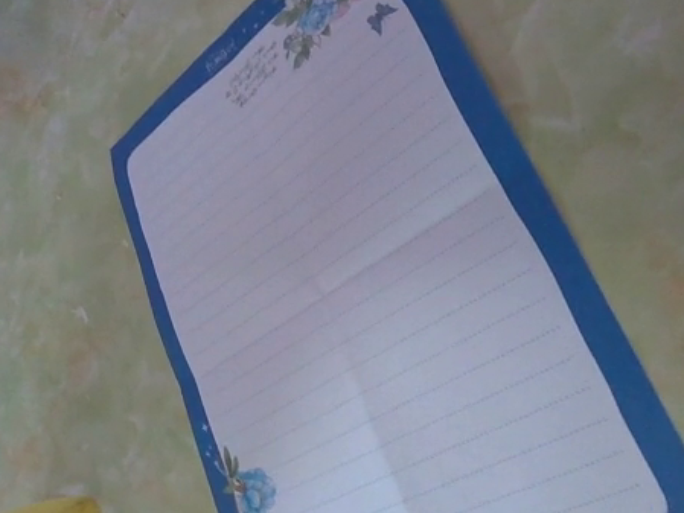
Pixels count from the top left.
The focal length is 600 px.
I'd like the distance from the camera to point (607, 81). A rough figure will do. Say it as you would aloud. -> sixteen centimetres
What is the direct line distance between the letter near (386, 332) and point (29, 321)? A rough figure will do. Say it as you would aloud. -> twenty-three centimetres
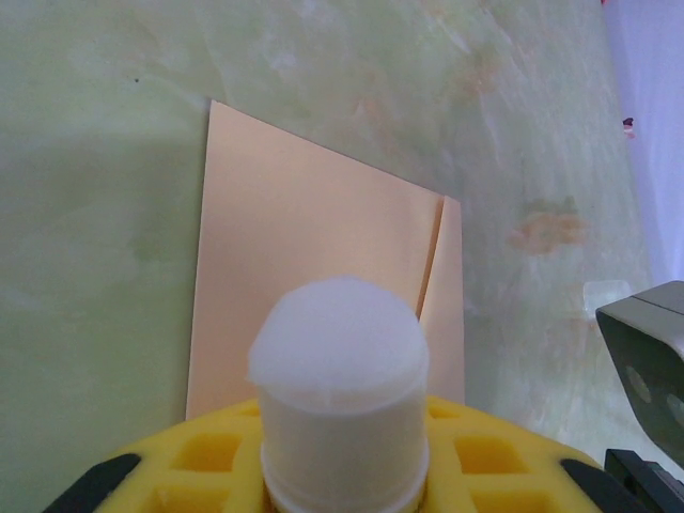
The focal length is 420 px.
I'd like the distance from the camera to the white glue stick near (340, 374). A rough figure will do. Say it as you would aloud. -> five centimetres
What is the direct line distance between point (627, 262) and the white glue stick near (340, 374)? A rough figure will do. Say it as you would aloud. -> forty-seven centimetres
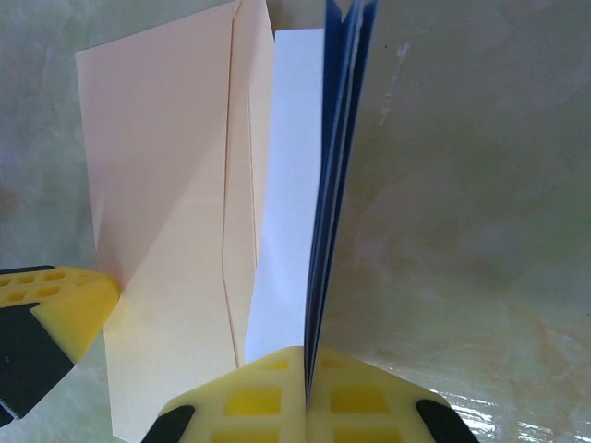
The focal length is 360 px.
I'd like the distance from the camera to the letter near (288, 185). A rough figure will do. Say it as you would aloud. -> thirteen centimetres
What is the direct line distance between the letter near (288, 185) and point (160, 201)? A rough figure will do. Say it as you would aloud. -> eight centimetres
